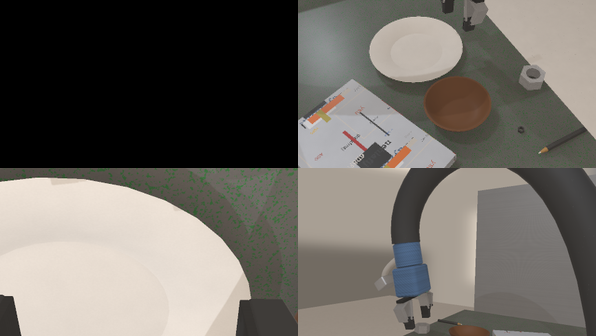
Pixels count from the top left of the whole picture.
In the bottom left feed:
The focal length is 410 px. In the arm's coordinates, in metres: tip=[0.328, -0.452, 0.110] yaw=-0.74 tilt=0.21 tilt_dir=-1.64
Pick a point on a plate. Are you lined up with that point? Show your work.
Plate: pixel (89, 265)
Going straight down, the gripper lands at: (120, 206)
Gap right in the image ≈ -0.015 m
Gap up in the image ≈ -0.037 m
Image right, in the arm's axes = (cos(yaw), sin(yaw)) = (cos(-0.74), sin(-0.74)) = (0.738, -0.674)
Image up, in the arm's axes = (-sin(yaw), cos(yaw)) = (0.674, 0.738)
Move = gap right × image right + gap up × image up = -0.015 × (0.738, -0.674) + (-0.037) × (0.674, 0.738) = (-0.036, -0.017) m
Target = tip + move = (0.328, -0.452) + (-0.036, -0.017) = (0.292, -0.469) m
Distance to move = √((-0.036)² + (-0.017)²) = 0.040 m
Lined up (within 0.02 m)? 0.040 ≥ 0.02, so no
